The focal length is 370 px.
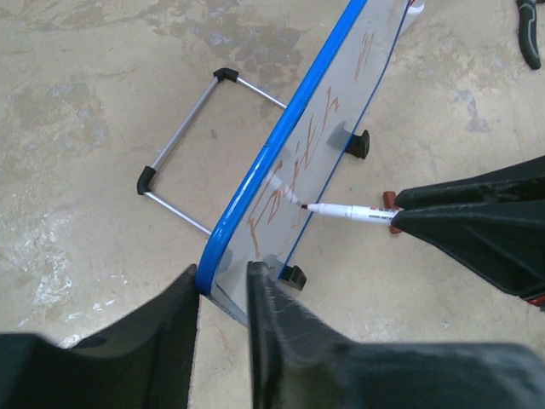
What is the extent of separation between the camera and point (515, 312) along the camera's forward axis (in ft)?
1.253

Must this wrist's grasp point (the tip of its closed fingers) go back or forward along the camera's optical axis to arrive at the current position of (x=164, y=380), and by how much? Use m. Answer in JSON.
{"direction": "back", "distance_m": 0.073}

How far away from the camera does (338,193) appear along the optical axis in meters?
0.368

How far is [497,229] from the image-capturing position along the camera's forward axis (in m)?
0.189

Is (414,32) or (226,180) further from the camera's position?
(414,32)

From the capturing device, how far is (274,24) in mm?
401

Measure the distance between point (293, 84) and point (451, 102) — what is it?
0.187m

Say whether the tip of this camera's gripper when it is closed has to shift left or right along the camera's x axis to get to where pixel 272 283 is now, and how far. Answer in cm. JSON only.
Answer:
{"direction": "right", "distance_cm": 1.8}

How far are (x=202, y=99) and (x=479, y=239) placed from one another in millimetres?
268

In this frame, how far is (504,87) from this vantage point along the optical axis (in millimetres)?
453

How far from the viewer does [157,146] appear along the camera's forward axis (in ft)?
1.110

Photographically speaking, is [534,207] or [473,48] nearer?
[534,207]

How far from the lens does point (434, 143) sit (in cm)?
41.0

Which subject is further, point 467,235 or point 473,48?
point 473,48

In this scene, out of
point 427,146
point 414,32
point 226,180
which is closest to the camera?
point 226,180

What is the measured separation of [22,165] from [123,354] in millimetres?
325

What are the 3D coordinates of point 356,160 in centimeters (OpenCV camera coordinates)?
(8.5, -4.5, 38.2)

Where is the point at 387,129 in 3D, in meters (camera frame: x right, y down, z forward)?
(0.122, -0.080, 0.400)

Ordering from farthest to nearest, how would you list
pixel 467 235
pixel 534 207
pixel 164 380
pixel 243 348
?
pixel 243 348
pixel 467 235
pixel 534 207
pixel 164 380

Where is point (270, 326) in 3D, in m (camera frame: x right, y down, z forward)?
(-0.001, 0.028, 0.084)

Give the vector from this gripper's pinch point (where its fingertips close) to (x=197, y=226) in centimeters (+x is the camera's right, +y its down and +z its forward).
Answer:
(-5.0, -0.6, 17.8)

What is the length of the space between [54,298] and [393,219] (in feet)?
0.879

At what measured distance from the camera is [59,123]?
32.2cm

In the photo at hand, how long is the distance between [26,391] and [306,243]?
1.059 ft

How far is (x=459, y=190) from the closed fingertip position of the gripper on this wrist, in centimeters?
13.8

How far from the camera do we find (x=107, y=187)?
0.319 metres

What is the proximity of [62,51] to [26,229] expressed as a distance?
0.175 metres
